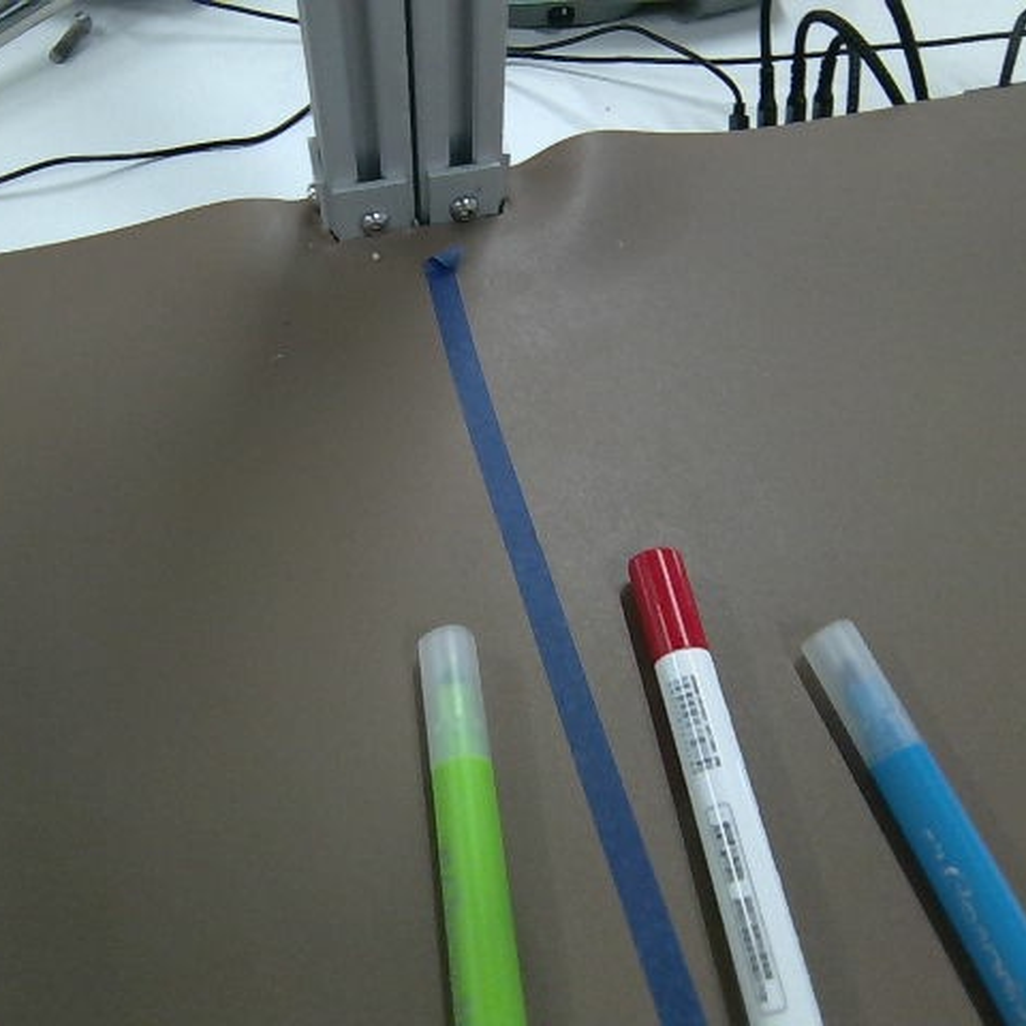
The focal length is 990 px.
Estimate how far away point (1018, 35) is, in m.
0.479
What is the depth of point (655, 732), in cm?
25.9
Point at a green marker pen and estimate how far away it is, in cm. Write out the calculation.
Location: (475, 892)
Opposite edges: (436, 832), (498, 823)
Span in pixels = sqrt((498 - 436)**2 + (832 - 823)**2) = 63 px
Actual span ~ 1.5 cm
Distance from the camera = focal length * actual span / span in pixels = 990 * 1.5 / 63 = 23.6 cm
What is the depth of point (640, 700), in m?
0.264
